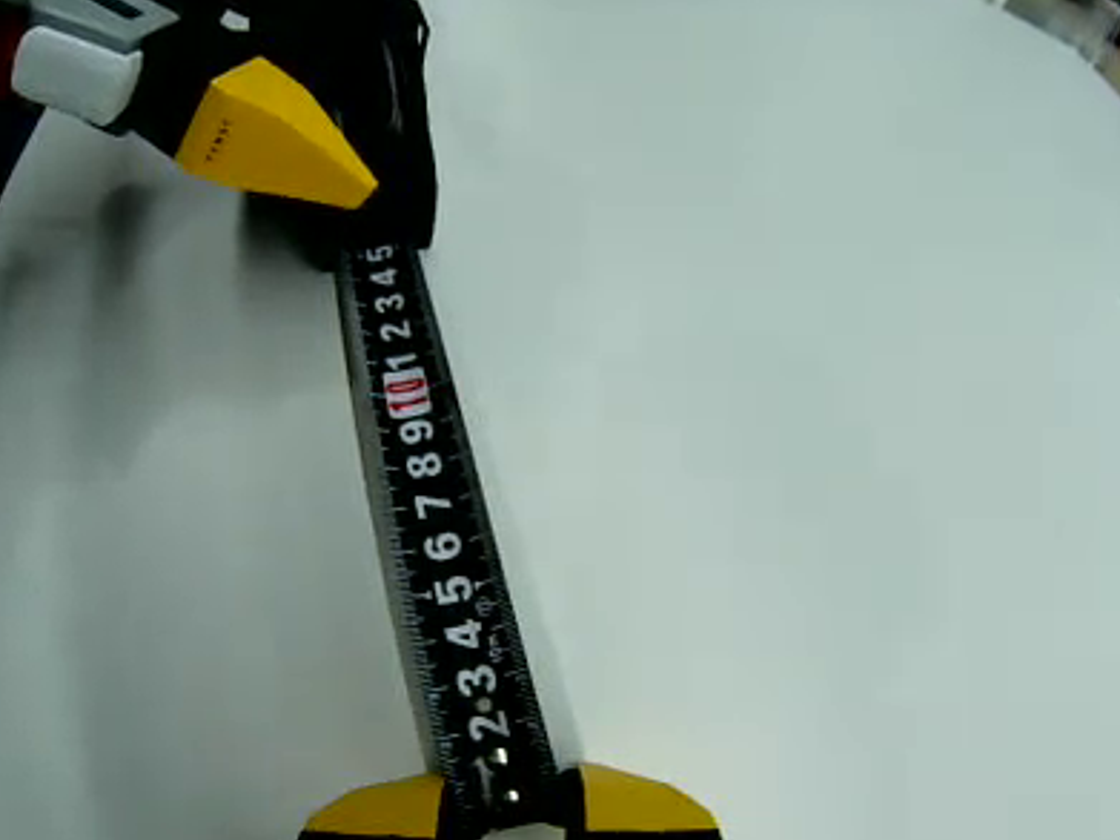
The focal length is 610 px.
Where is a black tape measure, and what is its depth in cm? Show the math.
Location: (456, 620)
Edge pixels: (386, 552), (488, 524)
Size in pixels = √((488 - 386)² + (552 - 524)²) = 106 px
Real size ≈ 2.2 cm
Depth = focal length × real size / size in pixels = 610 × 2.2 / 106 = 12.7 cm
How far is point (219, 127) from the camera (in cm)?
11.3
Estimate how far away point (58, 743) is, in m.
0.123
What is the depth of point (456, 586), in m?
0.119
